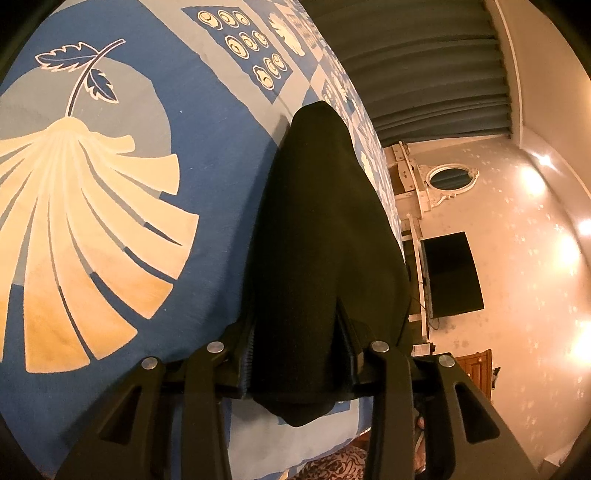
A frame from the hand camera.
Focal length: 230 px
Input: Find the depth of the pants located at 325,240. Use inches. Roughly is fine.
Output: ~5 in
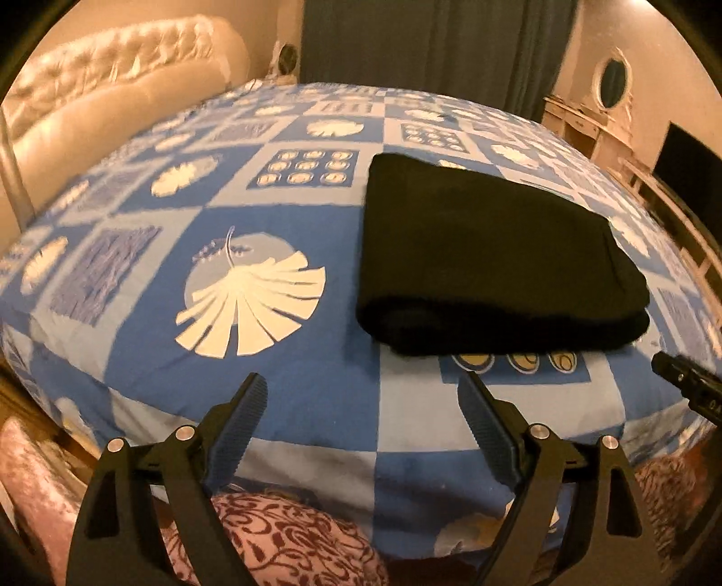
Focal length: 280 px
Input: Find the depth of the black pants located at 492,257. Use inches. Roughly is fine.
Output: ~7 in
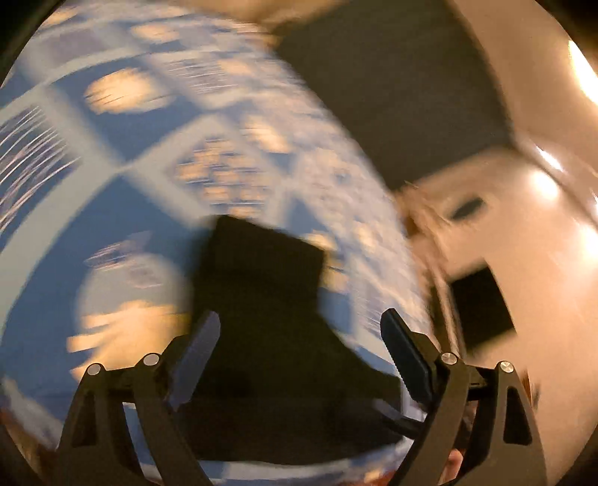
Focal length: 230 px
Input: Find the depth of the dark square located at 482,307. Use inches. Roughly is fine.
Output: ~56 in
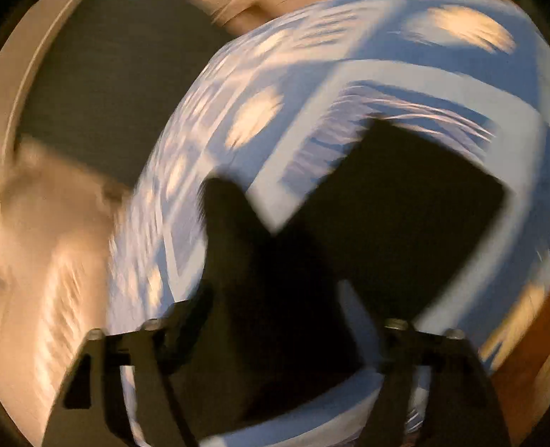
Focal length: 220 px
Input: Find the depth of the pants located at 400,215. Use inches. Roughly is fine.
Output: ~5 in
